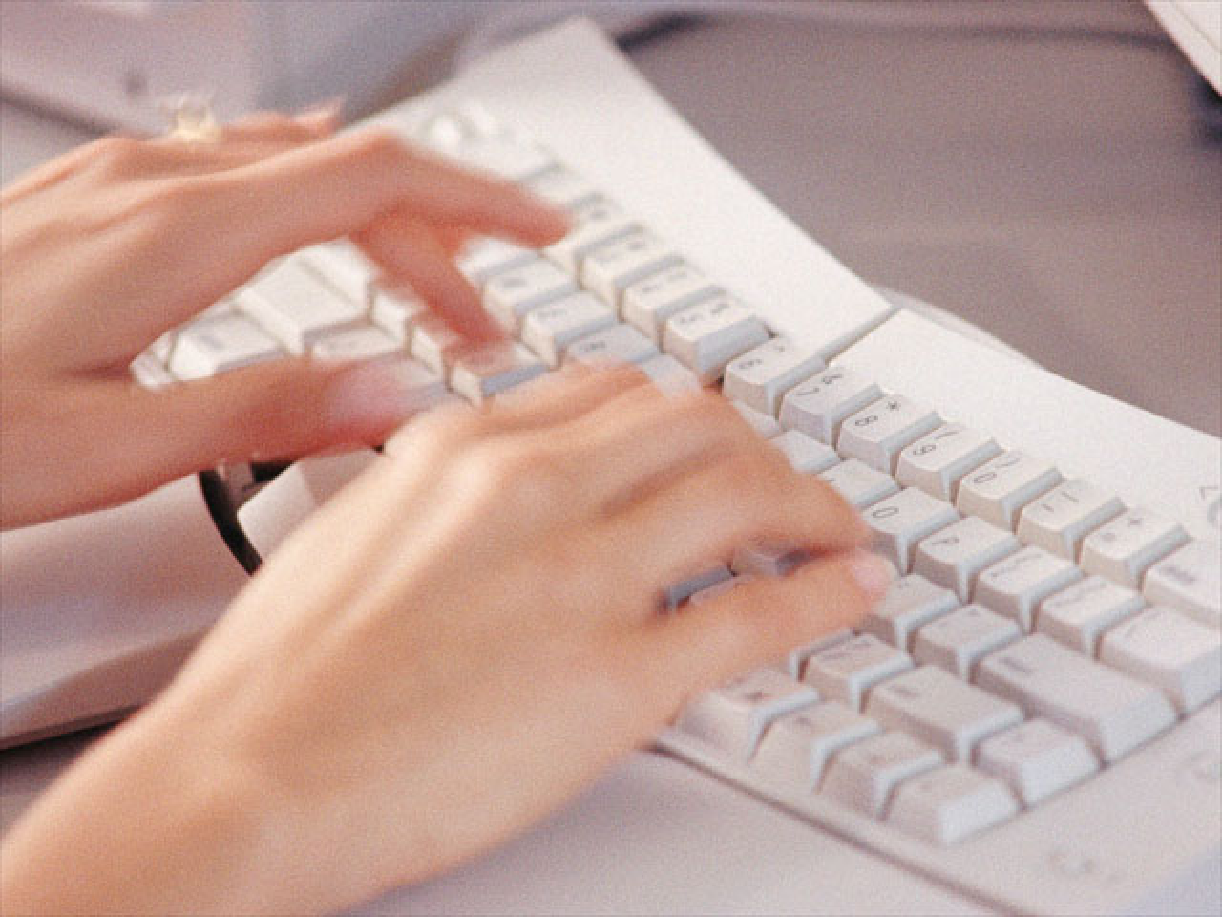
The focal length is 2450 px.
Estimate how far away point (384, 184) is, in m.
0.680
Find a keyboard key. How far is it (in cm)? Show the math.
Location: (1077, 694)
Edge pixels: (986, 658), (1163, 728)
Size in the image = √((1163 − 986)² + (728 − 658)²) = 190 px
Real size ≈ 4.2 cm
Depth = focal length × real size ÷ size in the image = 2450 × 4.2 ÷ 190 = 54.2 cm
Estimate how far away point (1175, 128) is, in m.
0.802
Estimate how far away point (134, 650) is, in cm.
59.5
